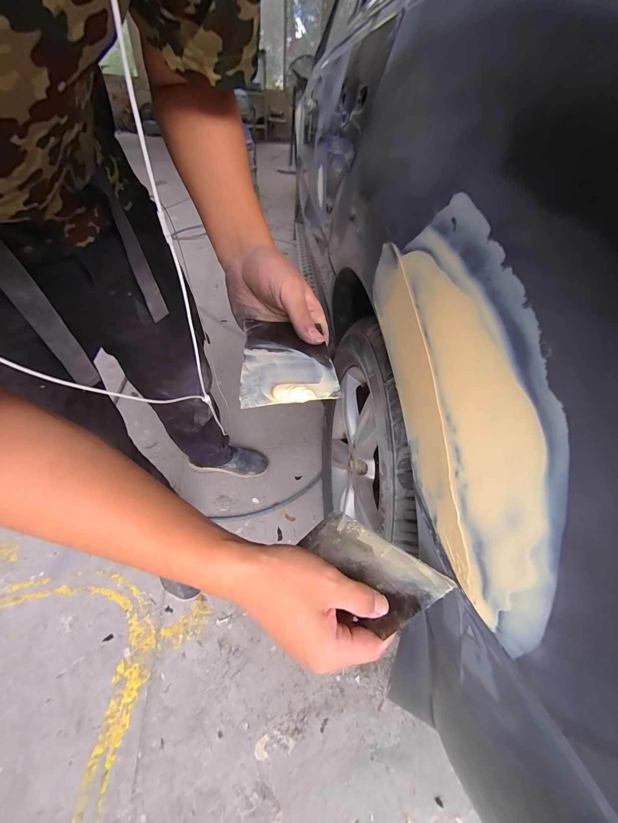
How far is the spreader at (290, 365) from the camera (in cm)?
27.5
